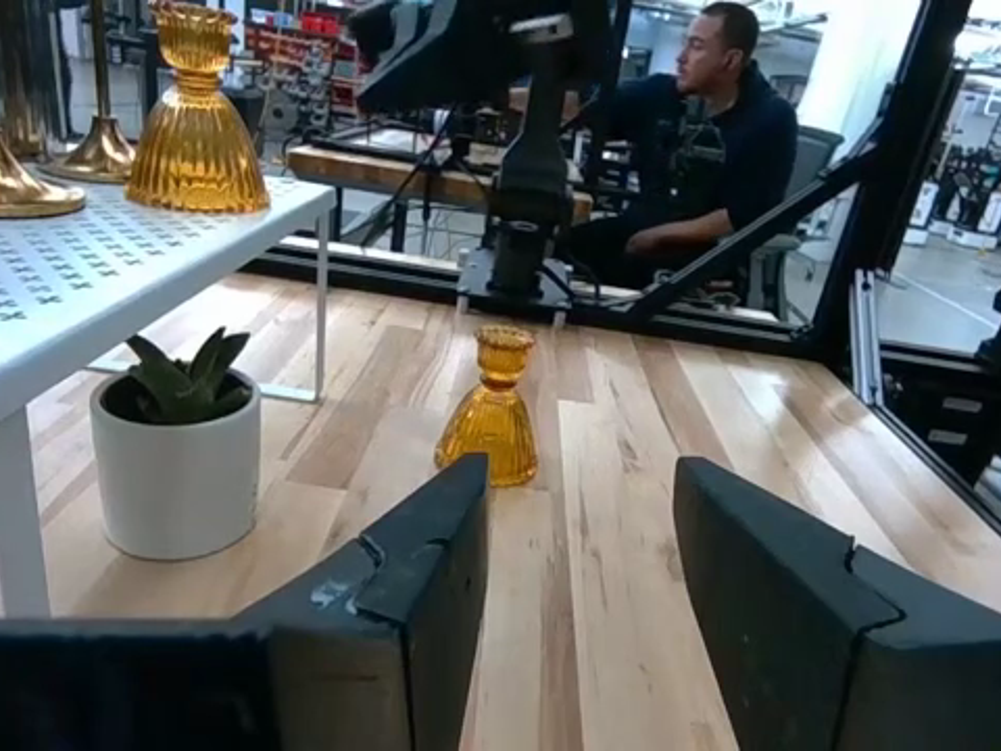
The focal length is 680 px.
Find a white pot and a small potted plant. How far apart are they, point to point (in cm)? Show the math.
White pot: pixel (178, 470), depth ~ 31.6 cm
Small potted plant: pixel (174, 407), depth ~ 32.3 cm
Gap in the image plane ~ 3.0 cm
Depth gap = 32.3 - 31.6 = 0.7 cm
Total distance = sqrt(gap in the image plane**2 + depth gap**2) = sqrt(3.0**2 + 0.7**2) = 3.1 cm
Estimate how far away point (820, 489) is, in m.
0.518
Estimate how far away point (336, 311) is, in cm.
71.9
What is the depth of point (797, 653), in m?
0.068
